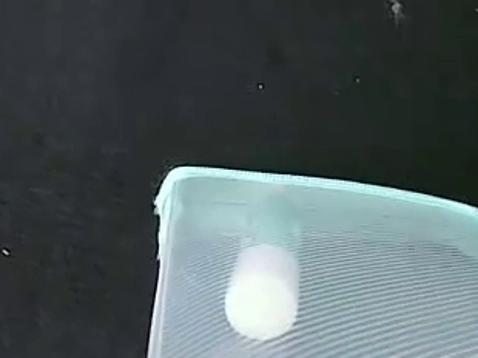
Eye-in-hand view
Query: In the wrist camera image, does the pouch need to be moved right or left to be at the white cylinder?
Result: left
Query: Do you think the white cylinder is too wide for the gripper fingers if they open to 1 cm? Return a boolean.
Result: true
